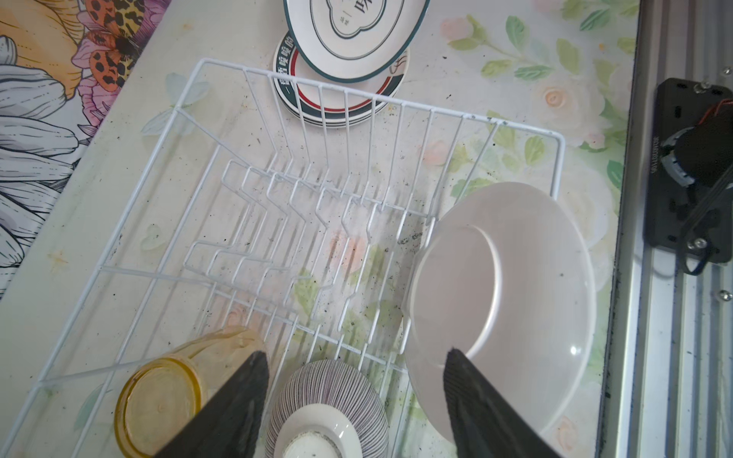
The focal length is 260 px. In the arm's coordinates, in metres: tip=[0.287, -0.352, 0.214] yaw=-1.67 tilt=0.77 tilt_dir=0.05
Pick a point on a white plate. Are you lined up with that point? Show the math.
White plate: pixel (508, 302)
Spot straight below the gripper: (379, 325)
Offset right in the image ≈ 0.080 m
Offset up in the image ≈ 0.022 m
Image right, in the arm's axes = (cos(yaw), sin(yaw)) = (cos(-1.67), sin(-1.67)) = (-0.099, -0.995)
Image up, in the arm's axes = (-sin(yaw), cos(yaw)) = (0.995, -0.099)
Move = offset right * image right + offset up * image up = 0.080 * (-0.099, -0.995) + 0.022 * (0.995, -0.099) = (0.014, -0.082) m
Goal = tip + move = (0.287, -0.352) + (0.014, -0.082) = (0.301, -0.434) m
Distance to move = sqrt(0.014^2 + (-0.082)^2) = 0.083 m
Lined up (within 0.02 m)? 0.083 >= 0.02, so no
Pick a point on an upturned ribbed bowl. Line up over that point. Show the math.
Upturned ribbed bowl: pixel (329, 392)
Spot straight below the gripper: (379, 325)
Offset right in the image ≈ -0.040 m
Offset up in the image ≈ -0.045 m
Image right, in the arm's axes = (cos(yaw), sin(yaw)) = (cos(-1.67), sin(-1.67)) = (-0.099, -0.995)
Image up, in the arm's axes = (-sin(yaw), cos(yaw)) = (0.995, -0.099)
Move = offset right * image right + offset up * image up = -0.040 * (-0.099, -0.995) + (-0.045) * (0.995, -0.099) = (-0.041, 0.044) m
Goal = tip + move = (0.287, -0.352) + (-0.041, 0.044) = (0.246, -0.308) m
Distance to move = sqrt((-0.041)^2 + 0.044^2) = 0.060 m
Lined up to begin with (within 0.02 m)? 0.060 >= 0.02, so no
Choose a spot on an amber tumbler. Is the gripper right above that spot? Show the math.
Amber tumbler: pixel (166, 392)
Spot straight below the gripper: (379, 325)
Offset right in the image ≈ -0.144 m
Offset up in the image ≈ -0.034 m
Image right, in the arm's axes = (cos(yaw), sin(yaw)) = (cos(-1.67), sin(-1.67)) = (-0.099, -0.995)
Image up, in the arm's axes = (-sin(yaw), cos(yaw)) = (0.995, -0.099)
Move = offset right * image right + offset up * image up = -0.144 * (-0.099, -0.995) + (-0.034) * (0.995, -0.099) = (-0.020, 0.147) m
Goal = tip + move = (0.287, -0.352) + (-0.020, 0.147) = (0.267, -0.205) m
Distance to move = sqrt((-0.020)^2 + 0.147^2) = 0.148 m
Lined up (within 0.02 m)? 0.148 >= 0.02, so no
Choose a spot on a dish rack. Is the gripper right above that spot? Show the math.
Dish rack: pixel (302, 206)
Spot straight below the gripper: (379, 325)
Offset right in the image ≈ -0.093 m
Offset up in the image ≈ 0.131 m
Image right, in the arm's axes = (cos(yaw), sin(yaw)) = (cos(-1.67), sin(-1.67)) = (-0.099, -0.995)
Image up, in the arm's axes = (-sin(yaw), cos(yaw)) = (0.995, -0.099)
Move = offset right * image right + offset up * image up = -0.093 * (-0.099, -0.995) + 0.131 * (0.995, -0.099) = (0.140, 0.080) m
Goal = tip + move = (0.287, -0.352) + (0.140, 0.080) = (0.427, -0.272) m
Distance to move = sqrt(0.140^2 + 0.080^2) = 0.161 m
Lined up (within 0.02 m)? 0.161 >= 0.02, so no
